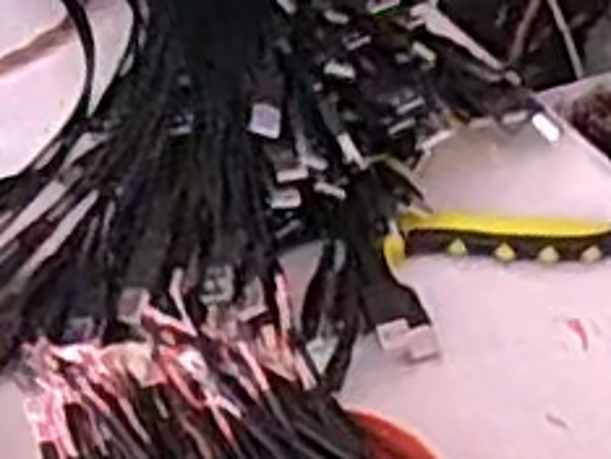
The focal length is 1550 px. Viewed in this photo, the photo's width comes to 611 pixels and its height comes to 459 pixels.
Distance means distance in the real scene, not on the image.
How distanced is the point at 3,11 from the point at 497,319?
0.295m

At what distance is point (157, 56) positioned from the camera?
67.9cm

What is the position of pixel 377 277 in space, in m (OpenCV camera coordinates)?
(0.028, 0.019, 0.609)

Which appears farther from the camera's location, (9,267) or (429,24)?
(429,24)

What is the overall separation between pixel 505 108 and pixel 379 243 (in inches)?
3.18

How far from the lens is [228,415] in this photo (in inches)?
19.90

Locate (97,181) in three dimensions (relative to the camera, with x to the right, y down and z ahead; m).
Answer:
(-0.086, -0.020, 0.637)

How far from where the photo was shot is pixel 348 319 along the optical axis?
1.952 ft

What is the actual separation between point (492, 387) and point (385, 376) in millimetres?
41

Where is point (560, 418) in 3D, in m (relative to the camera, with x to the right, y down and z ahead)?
(0.094, 0.070, 0.576)

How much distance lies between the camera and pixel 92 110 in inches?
26.59

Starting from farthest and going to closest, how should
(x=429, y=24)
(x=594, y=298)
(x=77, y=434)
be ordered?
(x=429, y=24), (x=594, y=298), (x=77, y=434)

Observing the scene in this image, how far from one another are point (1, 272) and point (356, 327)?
145 millimetres

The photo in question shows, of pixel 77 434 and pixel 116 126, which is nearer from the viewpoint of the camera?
pixel 77 434

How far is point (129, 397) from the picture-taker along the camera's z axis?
0.519 meters

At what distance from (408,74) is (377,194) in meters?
0.050

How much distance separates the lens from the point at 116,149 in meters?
0.646

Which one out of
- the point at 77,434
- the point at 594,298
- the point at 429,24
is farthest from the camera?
the point at 429,24

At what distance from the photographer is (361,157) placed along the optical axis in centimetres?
60.9

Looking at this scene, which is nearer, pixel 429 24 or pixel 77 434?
pixel 77 434

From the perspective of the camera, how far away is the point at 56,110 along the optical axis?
0.683 metres

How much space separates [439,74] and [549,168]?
62 mm

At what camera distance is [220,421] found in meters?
0.506
